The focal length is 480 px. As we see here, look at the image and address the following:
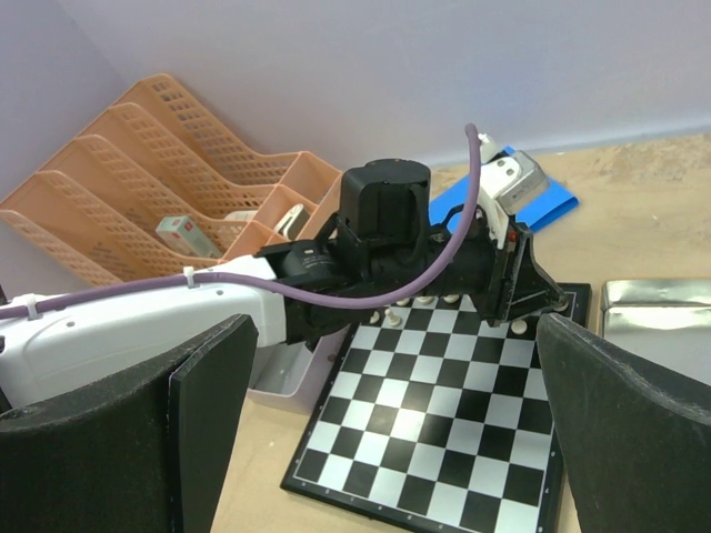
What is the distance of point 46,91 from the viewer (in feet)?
2.66

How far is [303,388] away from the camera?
0.56 m

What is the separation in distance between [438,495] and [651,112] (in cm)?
55.7

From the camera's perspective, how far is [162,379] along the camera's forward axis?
0.10 m

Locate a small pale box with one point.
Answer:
[277, 383]

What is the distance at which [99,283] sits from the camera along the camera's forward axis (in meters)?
0.81

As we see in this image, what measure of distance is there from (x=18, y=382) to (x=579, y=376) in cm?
31.7

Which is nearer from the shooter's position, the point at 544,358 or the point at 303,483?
the point at 544,358

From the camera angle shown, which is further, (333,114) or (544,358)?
(333,114)

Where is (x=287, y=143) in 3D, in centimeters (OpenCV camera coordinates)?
(-12.2, -22.3, 89.8)

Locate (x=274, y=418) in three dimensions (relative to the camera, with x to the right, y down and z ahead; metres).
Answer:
(-0.098, 0.187, 0.602)

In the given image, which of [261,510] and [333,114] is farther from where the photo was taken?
[333,114]

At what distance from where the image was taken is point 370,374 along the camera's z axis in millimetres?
556

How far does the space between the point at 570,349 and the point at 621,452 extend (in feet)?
0.10

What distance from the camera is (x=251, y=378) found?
65.2cm

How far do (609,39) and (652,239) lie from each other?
0.25 metres

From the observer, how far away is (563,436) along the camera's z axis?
4.81 inches

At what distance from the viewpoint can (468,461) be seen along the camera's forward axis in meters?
0.44
